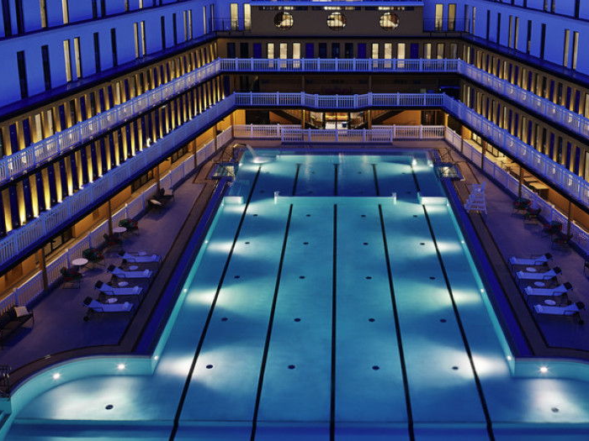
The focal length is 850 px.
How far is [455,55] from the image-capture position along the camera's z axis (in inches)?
1937

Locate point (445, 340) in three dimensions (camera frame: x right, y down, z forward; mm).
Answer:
(4444, 3540, 24724)

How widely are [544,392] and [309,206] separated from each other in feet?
58.8

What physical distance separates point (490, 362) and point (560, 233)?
34.5ft

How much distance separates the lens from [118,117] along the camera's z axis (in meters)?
33.6

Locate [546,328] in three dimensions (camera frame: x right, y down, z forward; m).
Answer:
(7.35, 3.14, 24.41)

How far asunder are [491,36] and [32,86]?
2473cm

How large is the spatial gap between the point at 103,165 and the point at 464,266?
569 inches

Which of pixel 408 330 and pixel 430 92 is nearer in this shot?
pixel 408 330

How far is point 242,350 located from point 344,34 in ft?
97.8

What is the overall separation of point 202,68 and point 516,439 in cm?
2946

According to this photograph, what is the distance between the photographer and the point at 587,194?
2862 centimetres

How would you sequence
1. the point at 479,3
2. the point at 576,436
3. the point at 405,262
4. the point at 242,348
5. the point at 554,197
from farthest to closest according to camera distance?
the point at 479,3 → the point at 554,197 → the point at 405,262 → the point at 242,348 → the point at 576,436

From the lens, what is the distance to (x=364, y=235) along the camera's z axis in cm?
3385

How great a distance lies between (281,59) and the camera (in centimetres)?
4869

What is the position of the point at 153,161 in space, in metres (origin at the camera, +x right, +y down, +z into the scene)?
(-5.95, -2.49, 36.03)

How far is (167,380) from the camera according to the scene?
74.3 ft

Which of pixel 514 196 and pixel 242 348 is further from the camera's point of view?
pixel 514 196

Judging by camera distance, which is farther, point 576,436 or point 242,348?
point 242,348

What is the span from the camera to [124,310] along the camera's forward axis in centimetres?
2526

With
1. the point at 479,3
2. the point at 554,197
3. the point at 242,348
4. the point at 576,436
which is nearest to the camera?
the point at 576,436

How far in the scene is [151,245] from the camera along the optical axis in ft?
104

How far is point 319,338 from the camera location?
983 inches
